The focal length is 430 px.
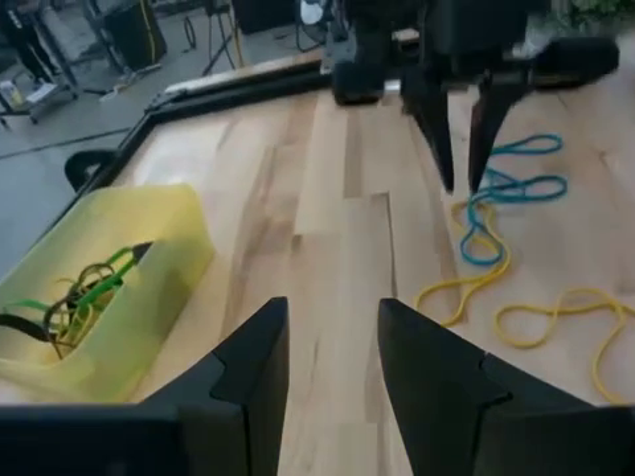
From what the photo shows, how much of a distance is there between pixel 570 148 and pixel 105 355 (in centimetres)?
41.1

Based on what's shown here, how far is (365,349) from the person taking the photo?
0.28 m

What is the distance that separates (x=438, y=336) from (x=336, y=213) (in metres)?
0.32

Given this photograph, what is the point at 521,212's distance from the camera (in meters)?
0.34

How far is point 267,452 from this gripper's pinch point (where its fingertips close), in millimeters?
42

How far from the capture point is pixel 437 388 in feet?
0.24

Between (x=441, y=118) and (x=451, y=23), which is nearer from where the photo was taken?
(x=451, y=23)

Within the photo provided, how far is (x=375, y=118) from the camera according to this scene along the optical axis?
1.698 ft

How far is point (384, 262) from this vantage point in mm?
335

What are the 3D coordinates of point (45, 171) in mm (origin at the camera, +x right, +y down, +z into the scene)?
(-1930, -474, 2928)

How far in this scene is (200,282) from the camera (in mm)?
368

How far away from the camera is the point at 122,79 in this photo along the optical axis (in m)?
3.83

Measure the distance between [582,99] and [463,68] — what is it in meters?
0.23

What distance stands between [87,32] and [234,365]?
485.3 cm

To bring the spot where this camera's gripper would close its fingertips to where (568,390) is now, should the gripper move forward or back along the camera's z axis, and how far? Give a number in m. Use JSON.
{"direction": "forward", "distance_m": 0.123}

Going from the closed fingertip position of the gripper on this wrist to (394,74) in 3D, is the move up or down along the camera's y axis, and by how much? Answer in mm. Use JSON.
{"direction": "up", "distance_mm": 140}

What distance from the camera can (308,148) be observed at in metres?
0.50

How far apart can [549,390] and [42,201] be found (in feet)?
10.14

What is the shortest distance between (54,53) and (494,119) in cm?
458.3

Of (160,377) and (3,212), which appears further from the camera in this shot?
(3,212)

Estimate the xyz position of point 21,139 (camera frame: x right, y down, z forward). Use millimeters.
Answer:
(-2525, -841, 3509)

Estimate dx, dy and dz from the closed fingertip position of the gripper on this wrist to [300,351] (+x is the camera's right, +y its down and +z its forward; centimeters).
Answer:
(-1.6, 5.7, 18.0)

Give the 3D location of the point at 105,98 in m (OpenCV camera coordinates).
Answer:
(-1.934, -1.269, 3.793)

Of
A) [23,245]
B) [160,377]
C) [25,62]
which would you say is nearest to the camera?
[160,377]

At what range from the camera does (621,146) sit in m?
0.38

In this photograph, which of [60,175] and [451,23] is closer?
[451,23]

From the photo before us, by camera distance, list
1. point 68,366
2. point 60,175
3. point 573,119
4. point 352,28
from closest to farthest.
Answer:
point 68,366 → point 573,119 → point 352,28 → point 60,175
